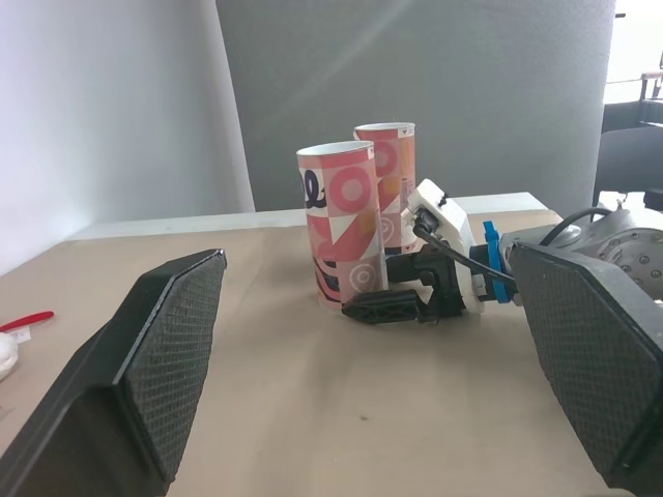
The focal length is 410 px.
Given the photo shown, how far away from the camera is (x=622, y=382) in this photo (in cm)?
6.4

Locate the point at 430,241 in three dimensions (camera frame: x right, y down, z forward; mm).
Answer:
(73, -3, 310)

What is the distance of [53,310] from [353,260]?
0.34 meters

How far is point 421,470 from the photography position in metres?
0.22

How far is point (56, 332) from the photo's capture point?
1.307ft

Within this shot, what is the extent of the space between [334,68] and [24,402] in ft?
2.88

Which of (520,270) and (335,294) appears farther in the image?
(335,294)

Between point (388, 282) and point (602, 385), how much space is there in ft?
1.04

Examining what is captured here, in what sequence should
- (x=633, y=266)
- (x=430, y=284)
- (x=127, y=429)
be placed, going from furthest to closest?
(x=430, y=284)
(x=633, y=266)
(x=127, y=429)

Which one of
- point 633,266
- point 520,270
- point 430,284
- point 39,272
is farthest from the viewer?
point 39,272

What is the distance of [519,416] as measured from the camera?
248 mm

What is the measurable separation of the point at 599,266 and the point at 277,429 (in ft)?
0.76

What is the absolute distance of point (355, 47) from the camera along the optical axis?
3.072ft

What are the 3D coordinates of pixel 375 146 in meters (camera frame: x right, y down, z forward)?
(0.043, -0.101, 0.417)

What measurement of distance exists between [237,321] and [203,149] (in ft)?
2.50

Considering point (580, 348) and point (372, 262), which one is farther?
point (372, 262)

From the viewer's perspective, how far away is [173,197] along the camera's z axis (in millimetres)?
920

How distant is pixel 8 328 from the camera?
1.268 feet

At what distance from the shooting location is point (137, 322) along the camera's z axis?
0.07 m

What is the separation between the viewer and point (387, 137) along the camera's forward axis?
1.358 feet

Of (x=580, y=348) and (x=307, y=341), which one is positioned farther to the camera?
(x=307, y=341)

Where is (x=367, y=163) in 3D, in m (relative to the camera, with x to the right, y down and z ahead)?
(0.028, -0.068, 0.337)
